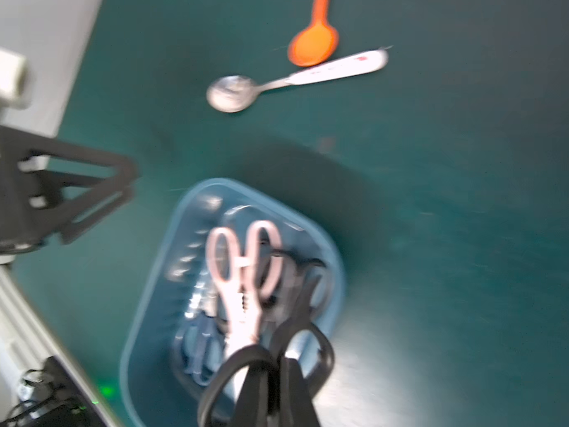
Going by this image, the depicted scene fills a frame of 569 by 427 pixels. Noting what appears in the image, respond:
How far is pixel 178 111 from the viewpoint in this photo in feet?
1.120

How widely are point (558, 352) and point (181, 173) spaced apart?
1.212ft

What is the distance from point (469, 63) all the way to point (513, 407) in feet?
0.826

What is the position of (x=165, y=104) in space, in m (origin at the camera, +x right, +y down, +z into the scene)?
(-0.154, -0.130, 0.349)

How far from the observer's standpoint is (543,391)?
0.217 metres

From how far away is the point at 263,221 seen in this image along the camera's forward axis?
10.52 inches

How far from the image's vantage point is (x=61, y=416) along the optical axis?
327 mm

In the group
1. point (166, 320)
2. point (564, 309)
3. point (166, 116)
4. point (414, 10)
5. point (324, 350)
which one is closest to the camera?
point (324, 350)

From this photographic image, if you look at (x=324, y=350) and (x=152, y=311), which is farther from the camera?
(x=152, y=311)

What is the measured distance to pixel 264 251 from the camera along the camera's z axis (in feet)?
0.894

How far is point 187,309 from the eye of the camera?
30.9 cm

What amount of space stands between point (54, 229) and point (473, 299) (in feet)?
0.995

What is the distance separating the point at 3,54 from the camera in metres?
0.179

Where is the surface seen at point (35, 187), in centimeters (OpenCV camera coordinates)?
(-14.9, -1.4, 15.3)

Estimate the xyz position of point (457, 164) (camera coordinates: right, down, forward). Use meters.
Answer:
(0.140, -0.037, 0.246)

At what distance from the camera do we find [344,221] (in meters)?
0.269

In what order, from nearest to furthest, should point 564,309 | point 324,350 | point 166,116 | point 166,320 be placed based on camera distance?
point 324,350
point 564,309
point 166,320
point 166,116

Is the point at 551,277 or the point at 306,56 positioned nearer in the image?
the point at 551,277

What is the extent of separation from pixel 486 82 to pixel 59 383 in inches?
23.49

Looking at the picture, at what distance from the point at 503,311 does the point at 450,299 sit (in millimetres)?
35

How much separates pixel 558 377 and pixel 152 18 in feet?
1.756

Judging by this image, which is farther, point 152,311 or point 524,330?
point 152,311

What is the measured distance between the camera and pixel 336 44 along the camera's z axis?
0.285 m
